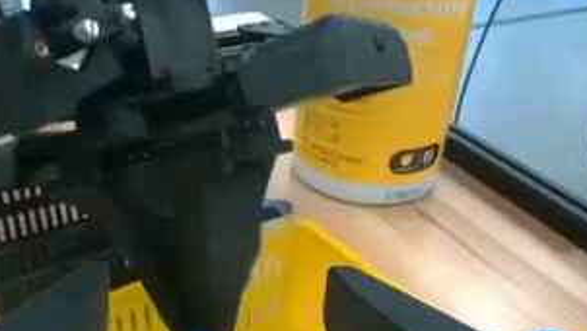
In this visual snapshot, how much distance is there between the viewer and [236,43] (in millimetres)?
705

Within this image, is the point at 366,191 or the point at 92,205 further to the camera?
the point at 366,191

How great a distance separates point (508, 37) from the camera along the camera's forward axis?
349.5 cm

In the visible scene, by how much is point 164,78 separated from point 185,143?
0.023 m

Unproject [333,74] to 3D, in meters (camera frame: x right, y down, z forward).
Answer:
(0.010, -0.025, 0.178)

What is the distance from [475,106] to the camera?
2776 millimetres

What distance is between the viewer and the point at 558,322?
37.3cm

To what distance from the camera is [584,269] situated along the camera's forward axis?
0.416m

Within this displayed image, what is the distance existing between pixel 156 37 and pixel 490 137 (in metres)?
2.450

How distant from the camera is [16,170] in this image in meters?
0.245

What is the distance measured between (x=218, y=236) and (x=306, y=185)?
0.258 meters

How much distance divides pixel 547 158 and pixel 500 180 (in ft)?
6.752

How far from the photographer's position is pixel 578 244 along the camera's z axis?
43.6 cm

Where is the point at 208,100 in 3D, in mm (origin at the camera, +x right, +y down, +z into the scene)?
(-29, -22, 212)

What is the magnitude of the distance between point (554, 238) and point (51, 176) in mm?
331

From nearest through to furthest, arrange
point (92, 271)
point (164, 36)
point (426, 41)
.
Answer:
point (92, 271) → point (164, 36) → point (426, 41)

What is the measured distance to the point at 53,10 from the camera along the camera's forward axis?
17.0 cm

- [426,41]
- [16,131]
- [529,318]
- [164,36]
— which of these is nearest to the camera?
[16,131]

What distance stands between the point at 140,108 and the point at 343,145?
0.242 m

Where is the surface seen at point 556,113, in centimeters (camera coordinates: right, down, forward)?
(101.3, -20.1, 273.3)

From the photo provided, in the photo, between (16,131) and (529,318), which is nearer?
(16,131)

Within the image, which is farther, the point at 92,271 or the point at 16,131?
the point at 16,131

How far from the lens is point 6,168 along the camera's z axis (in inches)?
9.71
